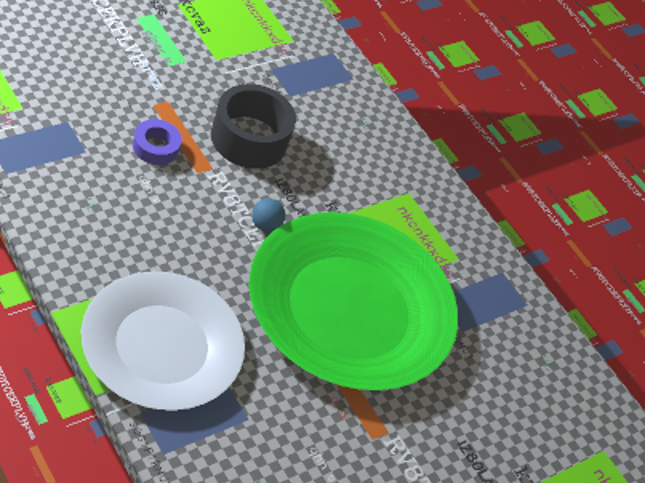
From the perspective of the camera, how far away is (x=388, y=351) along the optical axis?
132.5 cm

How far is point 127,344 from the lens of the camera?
123.9 cm

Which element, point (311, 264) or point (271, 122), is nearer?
point (311, 264)

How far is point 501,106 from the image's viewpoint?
263.4 centimetres

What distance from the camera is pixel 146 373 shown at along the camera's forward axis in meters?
1.224

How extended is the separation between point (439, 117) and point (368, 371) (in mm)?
1348

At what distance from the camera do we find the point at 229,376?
1236 mm

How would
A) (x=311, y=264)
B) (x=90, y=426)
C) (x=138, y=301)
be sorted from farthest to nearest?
1. (x=90, y=426)
2. (x=311, y=264)
3. (x=138, y=301)

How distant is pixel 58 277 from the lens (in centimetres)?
127.4

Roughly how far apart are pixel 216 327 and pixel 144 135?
277 mm

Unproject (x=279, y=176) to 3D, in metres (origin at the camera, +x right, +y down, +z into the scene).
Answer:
(-0.053, -0.080, 1.451)

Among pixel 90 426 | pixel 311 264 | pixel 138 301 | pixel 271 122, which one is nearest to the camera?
pixel 138 301

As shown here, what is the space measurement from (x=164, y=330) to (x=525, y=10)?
6.079 feet

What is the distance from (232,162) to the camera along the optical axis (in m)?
1.444

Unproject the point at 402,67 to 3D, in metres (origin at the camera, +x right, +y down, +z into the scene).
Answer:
(0.175, -0.382, 2.629)

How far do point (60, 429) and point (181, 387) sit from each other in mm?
721

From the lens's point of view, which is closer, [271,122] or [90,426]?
[271,122]

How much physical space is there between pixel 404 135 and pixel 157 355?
49.5cm

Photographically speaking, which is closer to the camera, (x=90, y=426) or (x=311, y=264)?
(x=311, y=264)

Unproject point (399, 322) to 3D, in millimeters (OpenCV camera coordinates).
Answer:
(88, 93, 1355)

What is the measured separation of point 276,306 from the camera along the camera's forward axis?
131.4 centimetres

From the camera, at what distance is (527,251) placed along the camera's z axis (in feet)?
7.814

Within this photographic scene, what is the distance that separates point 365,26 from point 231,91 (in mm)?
1286
